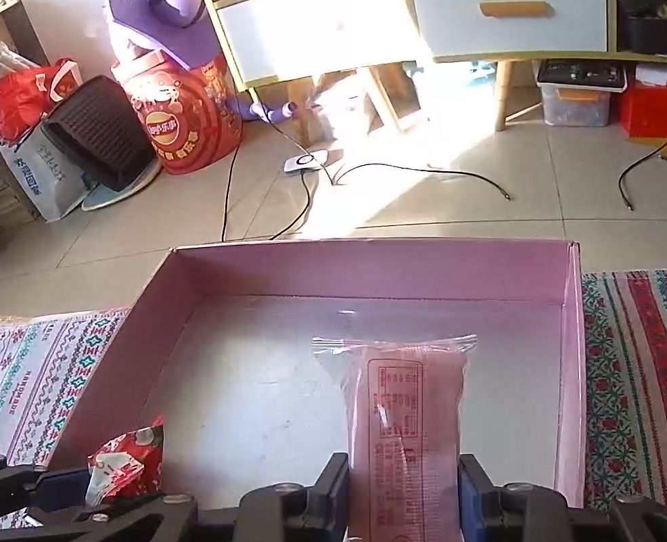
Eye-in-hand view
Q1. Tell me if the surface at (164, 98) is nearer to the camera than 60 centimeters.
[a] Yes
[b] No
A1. [b] No

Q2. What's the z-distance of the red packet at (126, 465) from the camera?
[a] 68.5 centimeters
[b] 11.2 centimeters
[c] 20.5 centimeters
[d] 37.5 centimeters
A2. [c] 20.5 centimeters

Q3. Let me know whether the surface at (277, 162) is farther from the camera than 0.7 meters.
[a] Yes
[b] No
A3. [a] Yes

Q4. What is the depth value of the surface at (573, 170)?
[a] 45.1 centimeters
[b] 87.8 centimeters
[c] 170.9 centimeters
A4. [b] 87.8 centimeters

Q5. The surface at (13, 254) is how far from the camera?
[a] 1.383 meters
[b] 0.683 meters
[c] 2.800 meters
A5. [a] 1.383 meters

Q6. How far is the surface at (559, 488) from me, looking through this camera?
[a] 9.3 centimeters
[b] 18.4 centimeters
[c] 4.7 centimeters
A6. [b] 18.4 centimeters

